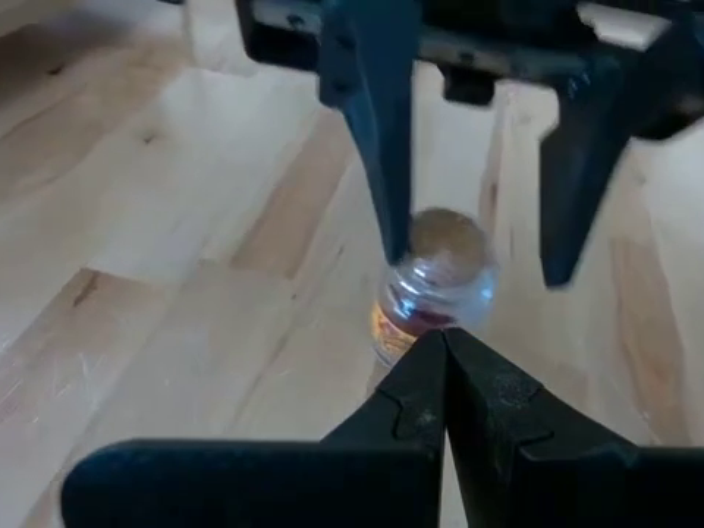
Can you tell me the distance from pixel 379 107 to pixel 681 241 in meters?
0.208

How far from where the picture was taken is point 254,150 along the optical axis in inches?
10.91

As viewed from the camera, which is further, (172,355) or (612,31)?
(612,31)

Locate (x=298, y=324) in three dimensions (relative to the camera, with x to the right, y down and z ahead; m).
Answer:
(-0.022, 0.025, 0.198)

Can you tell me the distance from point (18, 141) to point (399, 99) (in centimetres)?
22.6

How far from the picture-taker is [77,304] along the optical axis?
0.652 ft

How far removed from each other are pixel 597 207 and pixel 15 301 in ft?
0.730

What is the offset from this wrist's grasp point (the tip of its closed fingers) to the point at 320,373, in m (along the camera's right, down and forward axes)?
(-0.031, 0.022, 0.076)

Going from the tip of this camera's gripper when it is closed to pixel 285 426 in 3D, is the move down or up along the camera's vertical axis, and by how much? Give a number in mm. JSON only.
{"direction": "down", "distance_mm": 37}

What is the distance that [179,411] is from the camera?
0.171m

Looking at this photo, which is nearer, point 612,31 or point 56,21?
point 56,21

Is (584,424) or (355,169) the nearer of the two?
(584,424)

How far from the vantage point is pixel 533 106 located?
1.118 ft

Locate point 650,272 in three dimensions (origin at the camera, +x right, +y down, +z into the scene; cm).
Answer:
(15.5, 0.4, 23.3)

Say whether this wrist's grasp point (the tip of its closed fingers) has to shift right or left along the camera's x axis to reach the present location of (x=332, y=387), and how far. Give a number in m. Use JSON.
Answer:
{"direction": "left", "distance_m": 0.027}

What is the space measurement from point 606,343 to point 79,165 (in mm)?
274

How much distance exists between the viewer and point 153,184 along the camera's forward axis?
25.1 cm

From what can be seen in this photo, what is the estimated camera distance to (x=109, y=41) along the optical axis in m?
0.351

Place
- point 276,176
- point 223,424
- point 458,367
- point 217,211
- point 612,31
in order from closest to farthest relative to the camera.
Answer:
point 458,367
point 223,424
point 217,211
point 276,176
point 612,31

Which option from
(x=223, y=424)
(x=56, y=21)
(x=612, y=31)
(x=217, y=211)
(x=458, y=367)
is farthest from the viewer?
(x=612, y=31)

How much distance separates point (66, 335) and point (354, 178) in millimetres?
154

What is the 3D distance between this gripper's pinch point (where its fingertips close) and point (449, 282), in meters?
0.047

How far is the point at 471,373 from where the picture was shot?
0.258 feet

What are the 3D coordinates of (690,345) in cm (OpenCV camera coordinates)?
(15.5, 3.7, 20.3)

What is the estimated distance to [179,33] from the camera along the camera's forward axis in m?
0.370

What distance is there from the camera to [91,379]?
7.00 inches

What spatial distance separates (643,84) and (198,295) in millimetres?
185
